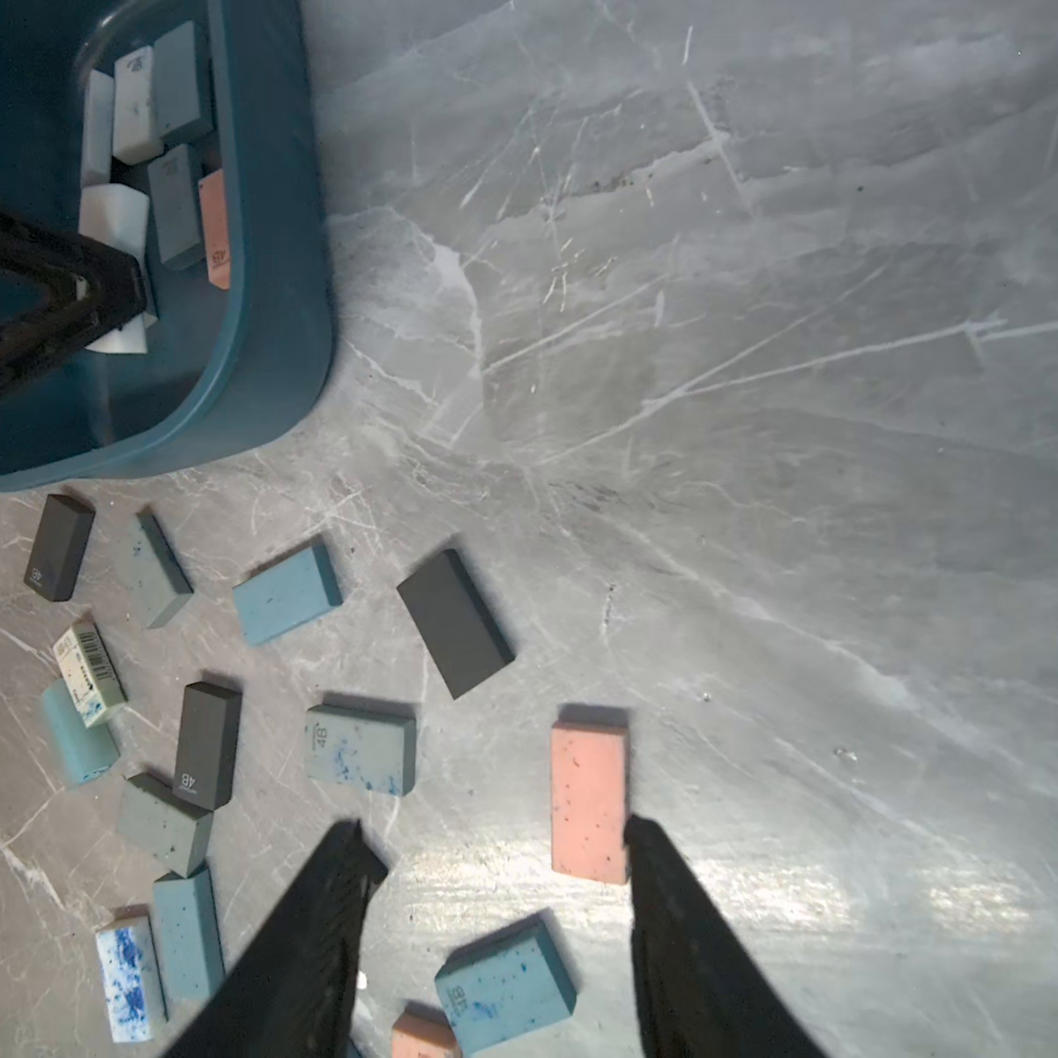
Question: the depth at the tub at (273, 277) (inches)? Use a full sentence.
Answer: From where the picture was taken, the tub at (273, 277) is about 7.8 inches away.

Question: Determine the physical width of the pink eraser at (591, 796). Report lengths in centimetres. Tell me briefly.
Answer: Edge to edge, the pink eraser at (591, 796) spans 2.5 centimetres.

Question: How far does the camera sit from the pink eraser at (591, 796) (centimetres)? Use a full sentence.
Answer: In camera coordinates, the pink eraser at (591, 796) has a depth of 19.3 centimetres.

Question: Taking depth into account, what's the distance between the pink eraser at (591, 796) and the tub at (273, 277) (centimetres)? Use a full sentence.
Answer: A straight line from the pink eraser at (591, 796) to the tub at (273, 277) would be 19.1 centimetres long.

